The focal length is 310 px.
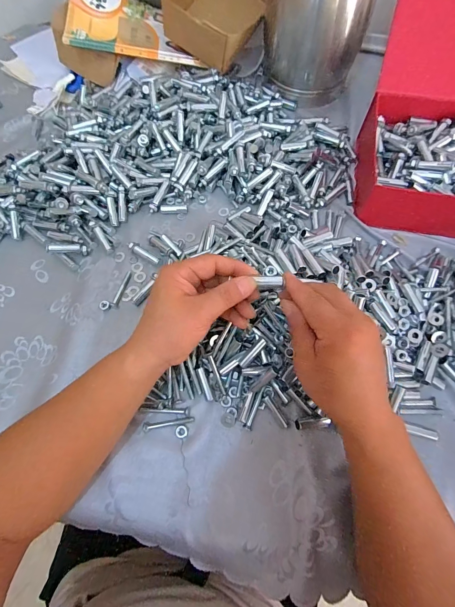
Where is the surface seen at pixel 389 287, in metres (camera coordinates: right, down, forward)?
(0.200, -0.020, 0.383)

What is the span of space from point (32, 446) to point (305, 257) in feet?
1.09

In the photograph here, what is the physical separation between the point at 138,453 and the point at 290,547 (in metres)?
0.18

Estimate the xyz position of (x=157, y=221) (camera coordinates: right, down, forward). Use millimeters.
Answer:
(-105, -123, 463)

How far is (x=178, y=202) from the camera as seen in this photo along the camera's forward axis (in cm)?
47.4

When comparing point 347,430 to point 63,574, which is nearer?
point 347,430

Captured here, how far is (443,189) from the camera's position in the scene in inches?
15.68

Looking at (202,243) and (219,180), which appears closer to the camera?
(202,243)

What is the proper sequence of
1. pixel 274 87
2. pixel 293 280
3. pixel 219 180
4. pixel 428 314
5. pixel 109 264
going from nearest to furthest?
pixel 293 280 < pixel 428 314 < pixel 109 264 < pixel 219 180 < pixel 274 87

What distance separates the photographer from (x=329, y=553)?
0.992ft

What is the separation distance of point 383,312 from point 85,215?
424 millimetres

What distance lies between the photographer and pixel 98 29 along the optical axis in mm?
544

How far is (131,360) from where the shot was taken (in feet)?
0.91

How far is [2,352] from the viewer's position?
38.6 cm

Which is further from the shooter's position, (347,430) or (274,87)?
(274,87)

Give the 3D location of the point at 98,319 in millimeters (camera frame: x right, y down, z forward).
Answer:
(-168, 20, 400)

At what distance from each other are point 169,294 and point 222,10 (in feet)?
1.96

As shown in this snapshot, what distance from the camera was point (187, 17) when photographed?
0.49 metres

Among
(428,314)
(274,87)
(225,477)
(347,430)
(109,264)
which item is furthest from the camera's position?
(274,87)

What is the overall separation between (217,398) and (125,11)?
0.70 metres

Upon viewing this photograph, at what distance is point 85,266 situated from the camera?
0.43 metres

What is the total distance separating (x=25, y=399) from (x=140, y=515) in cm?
18.8

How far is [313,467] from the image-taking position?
327mm
